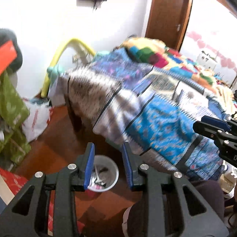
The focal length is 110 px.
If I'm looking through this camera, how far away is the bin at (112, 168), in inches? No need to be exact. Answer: I'd say 21 in.
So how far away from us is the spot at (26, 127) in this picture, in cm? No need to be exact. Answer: The depth is 59 cm.
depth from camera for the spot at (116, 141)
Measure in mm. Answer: 436 mm from the camera.
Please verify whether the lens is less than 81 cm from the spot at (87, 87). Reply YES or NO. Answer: YES.
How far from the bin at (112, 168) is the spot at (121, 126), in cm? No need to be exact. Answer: It's about 27 cm.
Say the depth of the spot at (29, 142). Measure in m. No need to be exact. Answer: The spot at (29, 142) sits about 0.64 m away.
